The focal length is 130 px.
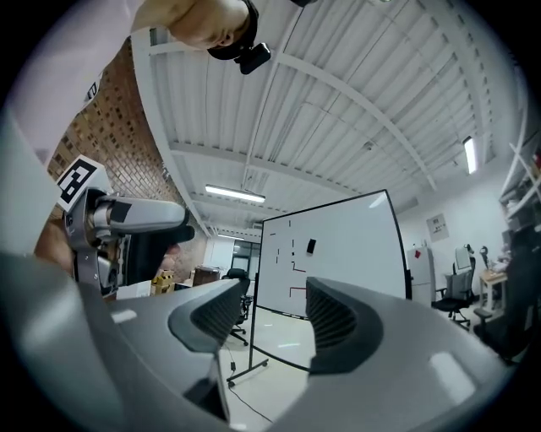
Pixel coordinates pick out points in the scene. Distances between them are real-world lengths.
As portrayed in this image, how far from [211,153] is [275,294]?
86.08 inches

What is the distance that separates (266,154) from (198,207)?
2.911m

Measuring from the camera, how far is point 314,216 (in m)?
1.074

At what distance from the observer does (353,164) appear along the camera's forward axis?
2.034 metres

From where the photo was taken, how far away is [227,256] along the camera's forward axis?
3994 millimetres

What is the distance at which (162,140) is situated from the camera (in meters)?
1.396

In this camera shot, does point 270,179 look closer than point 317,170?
No

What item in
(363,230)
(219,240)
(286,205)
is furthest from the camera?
(219,240)

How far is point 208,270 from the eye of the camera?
6.999 feet

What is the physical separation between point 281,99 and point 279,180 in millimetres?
1571

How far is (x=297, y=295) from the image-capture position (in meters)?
0.897

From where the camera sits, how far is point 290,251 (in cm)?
109.7

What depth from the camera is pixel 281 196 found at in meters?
3.217

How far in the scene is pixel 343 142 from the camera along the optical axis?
5.455ft

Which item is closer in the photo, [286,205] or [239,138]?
[239,138]

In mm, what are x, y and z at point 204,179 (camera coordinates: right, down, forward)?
(-1555, -856, 2724)

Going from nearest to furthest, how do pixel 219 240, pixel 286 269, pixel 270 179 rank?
pixel 286 269 → pixel 270 179 → pixel 219 240

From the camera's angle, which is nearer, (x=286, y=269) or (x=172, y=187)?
(x=286, y=269)

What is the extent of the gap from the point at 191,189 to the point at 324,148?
10.815 feet

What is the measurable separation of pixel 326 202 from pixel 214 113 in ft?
10.271

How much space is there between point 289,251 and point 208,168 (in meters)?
2.336

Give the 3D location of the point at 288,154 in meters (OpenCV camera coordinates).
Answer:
(0.302, -1.035, 2.027)

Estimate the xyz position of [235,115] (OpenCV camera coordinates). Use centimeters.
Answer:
(-47.8, -136.6, 143.1)
